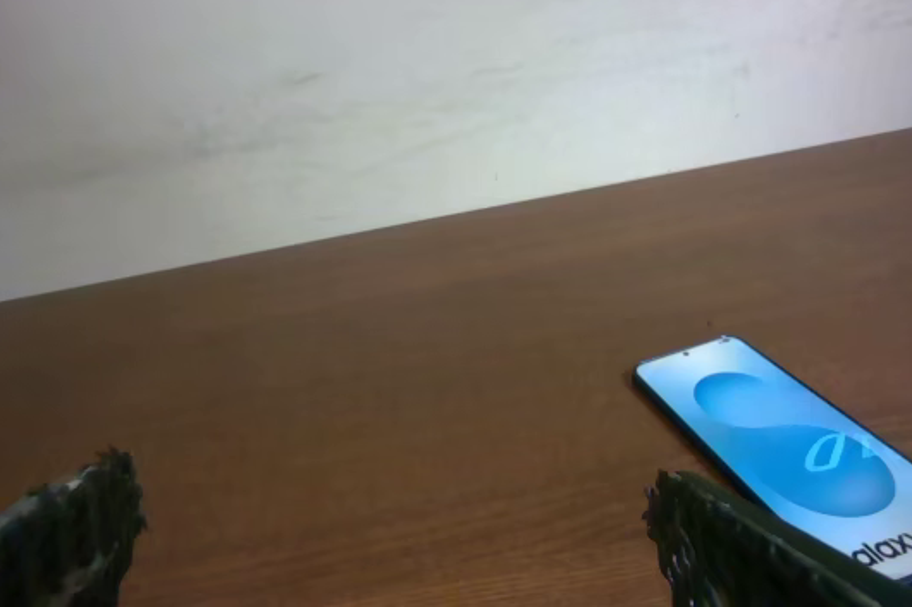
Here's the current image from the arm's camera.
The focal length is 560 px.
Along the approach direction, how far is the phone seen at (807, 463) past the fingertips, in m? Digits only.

0.139

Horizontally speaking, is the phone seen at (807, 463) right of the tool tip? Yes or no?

yes

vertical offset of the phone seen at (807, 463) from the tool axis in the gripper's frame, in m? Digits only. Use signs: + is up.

-0.121

